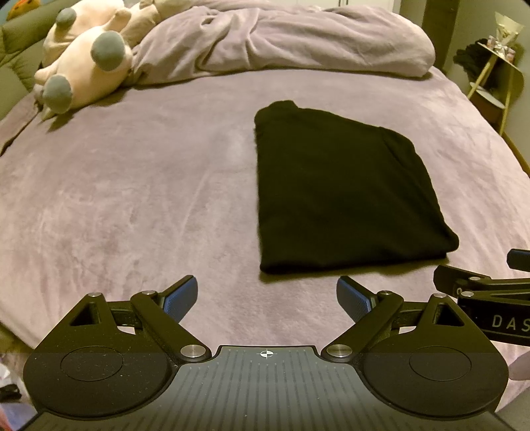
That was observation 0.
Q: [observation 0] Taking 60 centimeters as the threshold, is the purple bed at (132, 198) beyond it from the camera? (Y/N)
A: N
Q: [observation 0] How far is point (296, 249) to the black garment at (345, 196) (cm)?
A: 8.2 centimeters
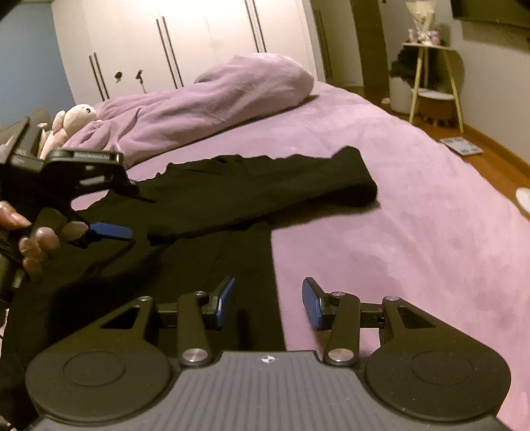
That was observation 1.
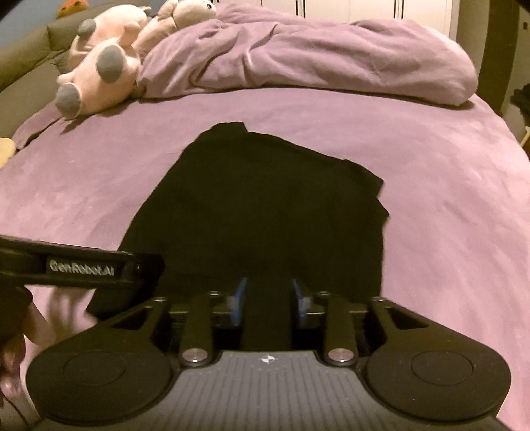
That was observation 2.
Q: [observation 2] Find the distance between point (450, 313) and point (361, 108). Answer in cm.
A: 38.6 centimeters
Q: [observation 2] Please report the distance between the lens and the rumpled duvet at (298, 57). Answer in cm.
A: 46.5 centimeters
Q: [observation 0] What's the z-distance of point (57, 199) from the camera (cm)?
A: 30.6 centimeters
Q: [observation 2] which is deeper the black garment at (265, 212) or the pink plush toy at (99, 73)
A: The pink plush toy
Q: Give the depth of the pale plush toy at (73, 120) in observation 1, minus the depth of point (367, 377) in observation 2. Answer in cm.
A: 62.7 centimeters
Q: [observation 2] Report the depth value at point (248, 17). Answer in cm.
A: 62.0 centimeters
